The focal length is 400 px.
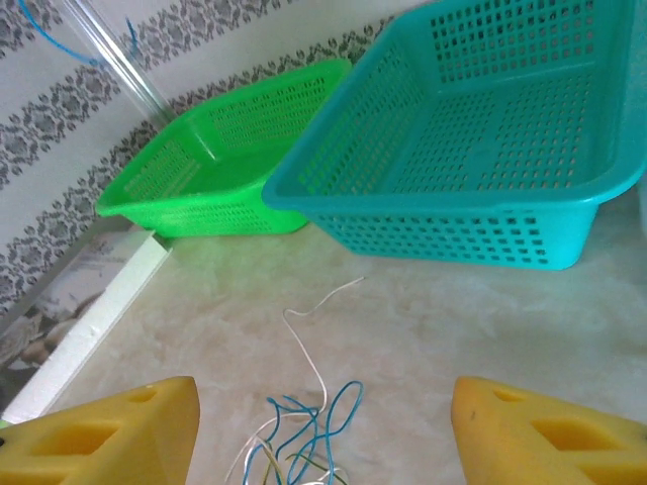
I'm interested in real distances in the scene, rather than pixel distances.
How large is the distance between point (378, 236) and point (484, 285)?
9.0cm

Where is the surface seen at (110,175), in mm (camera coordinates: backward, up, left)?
(-751, 136, 405)

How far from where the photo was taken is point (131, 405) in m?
0.07

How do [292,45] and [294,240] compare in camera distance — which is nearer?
[294,240]

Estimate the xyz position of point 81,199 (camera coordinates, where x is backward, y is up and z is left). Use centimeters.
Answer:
(-70.8, 8.5, 43.5)

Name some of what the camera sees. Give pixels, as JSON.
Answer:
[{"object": "thin blue strand", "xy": [40, 28]}]

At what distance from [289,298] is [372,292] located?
0.09 meters

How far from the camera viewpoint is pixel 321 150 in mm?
381

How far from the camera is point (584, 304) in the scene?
0.851ft

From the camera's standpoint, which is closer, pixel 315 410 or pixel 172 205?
pixel 315 410

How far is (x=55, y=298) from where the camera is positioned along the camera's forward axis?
0.55 meters

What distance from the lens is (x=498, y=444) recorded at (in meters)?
0.07

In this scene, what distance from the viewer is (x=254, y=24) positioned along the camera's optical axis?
0.60 meters

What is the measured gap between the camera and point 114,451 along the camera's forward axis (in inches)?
2.37

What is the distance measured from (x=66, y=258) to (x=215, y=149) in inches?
12.67

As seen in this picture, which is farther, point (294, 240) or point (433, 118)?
point (433, 118)

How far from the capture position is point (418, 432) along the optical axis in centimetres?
25.3

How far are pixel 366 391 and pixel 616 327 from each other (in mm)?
166
